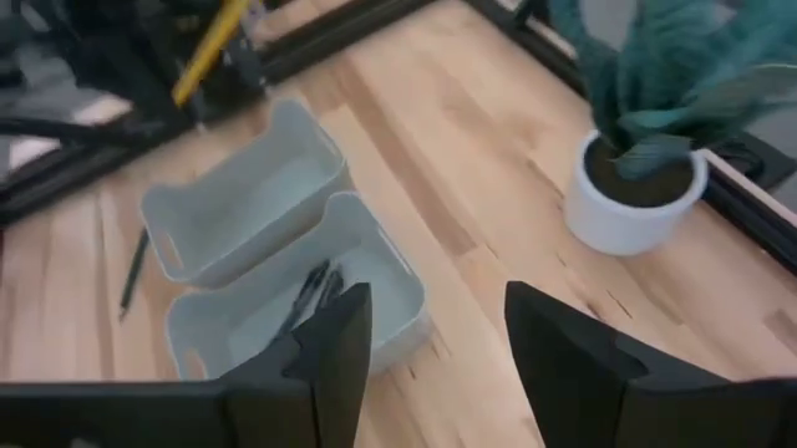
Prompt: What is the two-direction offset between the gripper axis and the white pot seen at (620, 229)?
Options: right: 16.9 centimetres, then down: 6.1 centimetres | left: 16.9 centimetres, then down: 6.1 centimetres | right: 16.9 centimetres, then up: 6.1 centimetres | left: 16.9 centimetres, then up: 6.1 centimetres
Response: right: 16.9 centimetres, then down: 6.1 centimetres

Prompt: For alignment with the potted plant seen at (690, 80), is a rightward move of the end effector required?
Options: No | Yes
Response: Yes

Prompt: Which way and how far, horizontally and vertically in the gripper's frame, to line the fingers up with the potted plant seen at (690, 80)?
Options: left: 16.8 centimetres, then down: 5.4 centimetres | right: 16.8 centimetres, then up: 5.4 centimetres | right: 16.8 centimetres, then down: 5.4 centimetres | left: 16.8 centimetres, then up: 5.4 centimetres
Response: right: 16.8 centimetres, then up: 5.4 centimetres

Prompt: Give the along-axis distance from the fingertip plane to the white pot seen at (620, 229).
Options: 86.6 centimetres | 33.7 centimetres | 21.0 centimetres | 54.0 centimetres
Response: 21.0 centimetres

